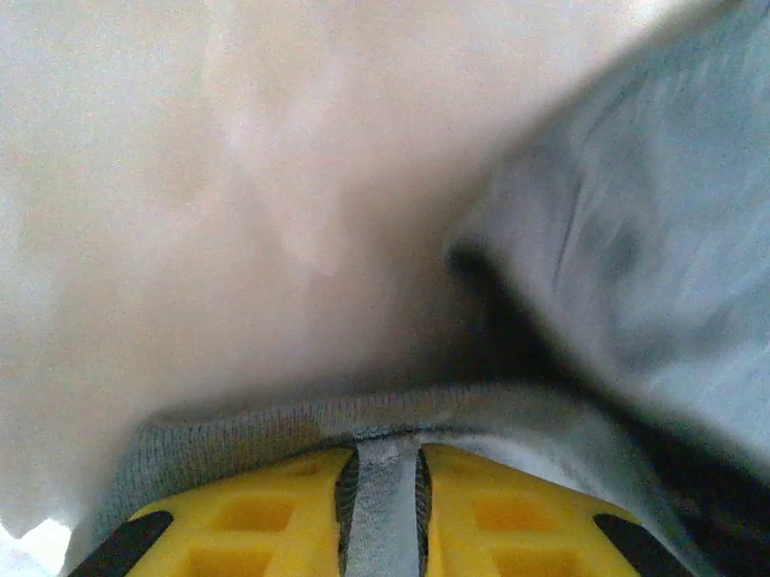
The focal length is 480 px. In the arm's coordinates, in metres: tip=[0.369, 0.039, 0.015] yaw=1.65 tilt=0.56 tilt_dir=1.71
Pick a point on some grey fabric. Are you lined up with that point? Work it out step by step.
Grey fabric: pixel (383, 481)
Spot straight below the gripper: (381, 465)
Gap right in the image: about -0.001 m
Gap up in the image: about -0.002 m
Image right, in the arm's axes = (cos(yaw), sin(yaw)) = (cos(1.65), sin(1.65)) = (-0.079, 0.997)
Image up, in the arm's axes = (-sin(yaw), cos(yaw)) = (-0.997, -0.079)
Move = gap right * image right + gap up * image up = -0.001 * (-0.079, 0.997) + (-0.002) * (-0.997, -0.079) = (0.002, -0.001) m
Target = tip + move = (0.369, 0.039) + (0.002, -0.001) = (0.371, 0.038) m
Distance to move = sqrt(0.002^2 + (-0.001)^2) = 0.002 m
Lined up (within 0.02 m)? 0.002 < 0.02, so yes
